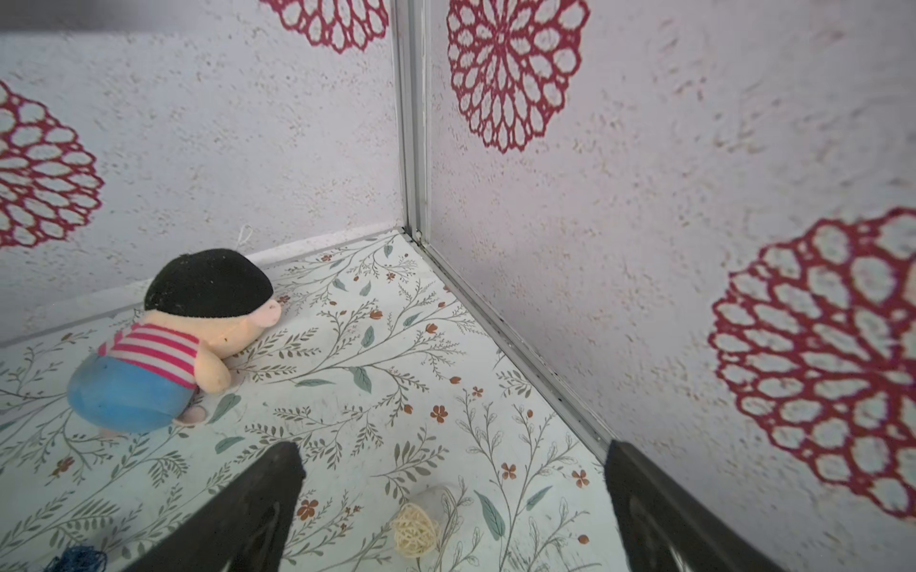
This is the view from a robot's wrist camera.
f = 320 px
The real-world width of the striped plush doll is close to 9.4 centimeters.
